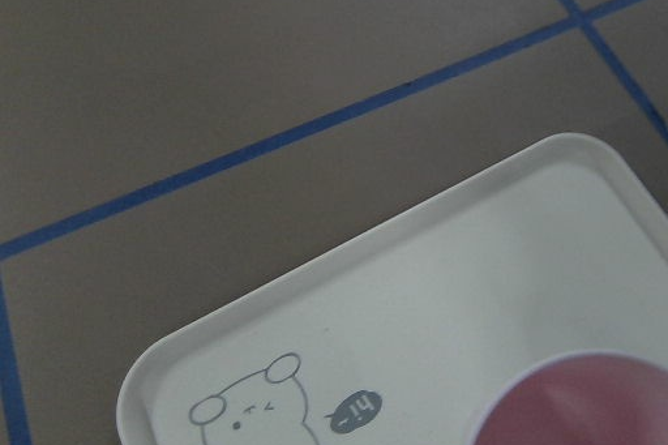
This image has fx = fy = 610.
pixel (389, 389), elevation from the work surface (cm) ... 0.0
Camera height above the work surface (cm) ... 35.4
